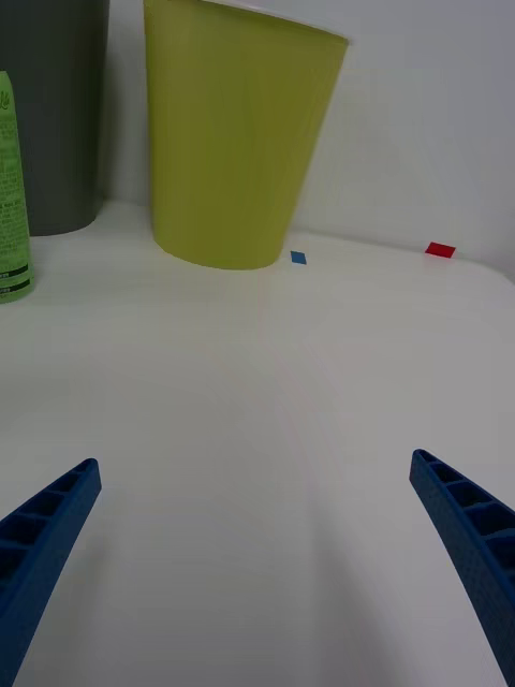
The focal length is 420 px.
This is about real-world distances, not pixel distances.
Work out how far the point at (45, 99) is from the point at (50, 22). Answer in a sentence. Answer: The distance of the point at (45, 99) from the point at (50, 22) is about 2.3 inches.
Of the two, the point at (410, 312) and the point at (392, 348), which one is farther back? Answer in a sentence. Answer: Depth comparison of the point at (410, 312) and the point at (392, 348): the farther is the point at (410, 312).
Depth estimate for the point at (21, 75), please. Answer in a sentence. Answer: The distance between the lens and the point at (21, 75) is 13.9 inches.
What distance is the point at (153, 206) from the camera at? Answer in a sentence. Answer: Looking through the camera, the point at (153, 206) is about 18.7 inches away.
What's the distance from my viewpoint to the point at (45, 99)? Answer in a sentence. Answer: Seen from the camera, the point at (45, 99) lies at a depth of 14.7 inches.
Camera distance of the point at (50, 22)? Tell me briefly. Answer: The point at (50, 22) is at a depth of 13.5 inches.
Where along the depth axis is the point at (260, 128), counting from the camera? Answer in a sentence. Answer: Along the camera's viewing axis, the point at (260, 128) is 15.0 inches out.
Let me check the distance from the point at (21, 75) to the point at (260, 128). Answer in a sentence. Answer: The point at (260, 128) lies at a distance from the point at (21, 75) of about 8.1 inches.
